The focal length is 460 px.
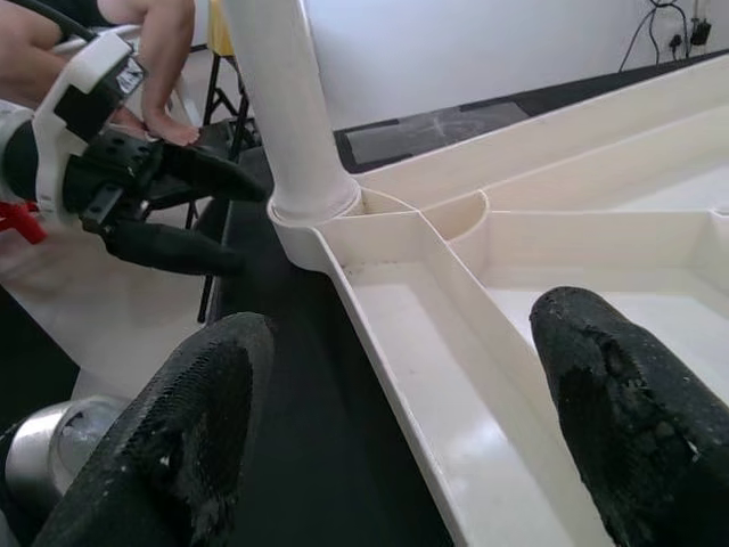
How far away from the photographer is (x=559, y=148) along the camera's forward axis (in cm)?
30.2

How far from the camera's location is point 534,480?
169 millimetres

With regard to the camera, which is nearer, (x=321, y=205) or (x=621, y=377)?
(x=621, y=377)

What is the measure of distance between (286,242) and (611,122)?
0.224 meters

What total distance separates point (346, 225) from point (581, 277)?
0.132 m

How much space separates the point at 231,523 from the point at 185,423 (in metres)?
0.023

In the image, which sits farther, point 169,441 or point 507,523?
point 507,523

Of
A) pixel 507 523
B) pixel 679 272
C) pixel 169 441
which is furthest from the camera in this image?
pixel 679 272

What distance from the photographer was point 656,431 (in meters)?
0.062

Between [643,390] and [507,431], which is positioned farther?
[507,431]

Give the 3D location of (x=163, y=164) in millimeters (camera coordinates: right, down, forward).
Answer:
(-139, -72, 320)

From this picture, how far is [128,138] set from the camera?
0.292m

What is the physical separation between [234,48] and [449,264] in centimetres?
15.8

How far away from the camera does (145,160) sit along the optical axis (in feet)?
0.961

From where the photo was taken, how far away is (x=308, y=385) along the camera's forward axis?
0.713ft

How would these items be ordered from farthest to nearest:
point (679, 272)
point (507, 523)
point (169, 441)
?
point (679, 272) > point (507, 523) > point (169, 441)

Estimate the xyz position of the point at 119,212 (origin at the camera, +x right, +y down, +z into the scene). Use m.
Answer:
(-0.147, -0.033, 0.277)

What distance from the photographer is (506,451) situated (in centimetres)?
18.0

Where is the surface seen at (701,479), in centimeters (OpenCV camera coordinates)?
(4.1, 2.6, 5.6)

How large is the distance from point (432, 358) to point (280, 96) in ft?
0.516

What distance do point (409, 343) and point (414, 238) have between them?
0.068 m

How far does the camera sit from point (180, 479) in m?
0.062

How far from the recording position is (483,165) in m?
0.295
